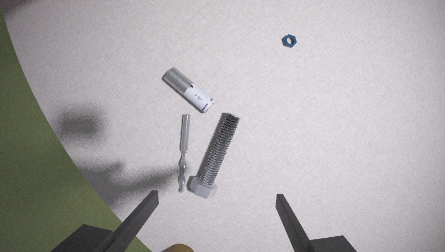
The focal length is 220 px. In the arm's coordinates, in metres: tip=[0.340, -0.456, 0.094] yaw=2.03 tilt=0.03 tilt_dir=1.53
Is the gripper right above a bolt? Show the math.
Bolt: at (215, 159)
Going straight down, the gripper lands at: (221, 147)
Gap right in the image: about -0.007 m
Gap up in the image: about -0.017 m
Image right, in the arm's axes = (cos(yaw), sin(yaw)) = (cos(2.03), sin(2.03)) = (-0.443, 0.896)
Image up, in the arm's axes = (-sin(yaw), cos(yaw)) = (-0.896, -0.443)
Move = gap right * image right + gap up * image up = -0.007 * (-0.443, 0.896) + (-0.017) * (-0.896, -0.443) = (0.018, 0.001) m
New position = tip + move = (0.340, -0.456) + (0.018, 0.001) = (0.358, -0.455) m
Length of the move = sqrt(0.018^2 + 0.001^2) = 0.018 m
Lined up (within 0.02 m)? 0.018 < 0.02, so yes
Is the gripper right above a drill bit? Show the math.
Drill bit: at (184, 149)
Going straight down, the gripper lands at: (221, 147)
Gap right in the image: about -0.049 m
Gap up in the image: about -0.006 m
Image right, in the arm's axes = (cos(yaw), sin(yaw)) = (cos(2.03), sin(2.03)) = (-0.443, 0.896)
Image up, in the arm's axes = (-sin(yaw), cos(yaw)) = (-0.896, -0.443)
Move = gap right * image right + gap up * image up = -0.049 * (-0.443, 0.896) + (-0.006) * (-0.896, -0.443) = (0.027, -0.041) m
New position = tip + move = (0.340, -0.456) + (0.027, -0.041) = (0.367, -0.497) m
Length of the move = sqrt(0.027^2 + (-0.041)^2) = 0.049 m
Lined up (within 0.02 m)? 0.049 >= 0.02, so no
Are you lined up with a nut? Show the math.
Nut: at (292, 38)
Going straight down, the gripper lands at: (221, 147)
Gap right in the image: about 0.097 m
Gap up in the image: about 0.146 m
Image right, in the arm's axes = (cos(yaw), sin(yaw)) = (cos(2.03), sin(2.03)) = (-0.443, 0.896)
Image up, in the arm's axes = (-sin(yaw), cos(yaw)) = (-0.896, -0.443)
Move = gap right * image right + gap up * image up = 0.097 * (-0.443, 0.896) + 0.146 * (-0.896, -0.443) = (-0.174, 0.022) m
New position = tip + move = (0.340, -0.456) + (-0.174, 0.022) = (0.166, -0.434) m
Length of the move = sqrt((-0.174)^2 + 0.022^2) = 0.175 m
Lined up (within 0.02 m)? 0.175 >= 0.02, so no
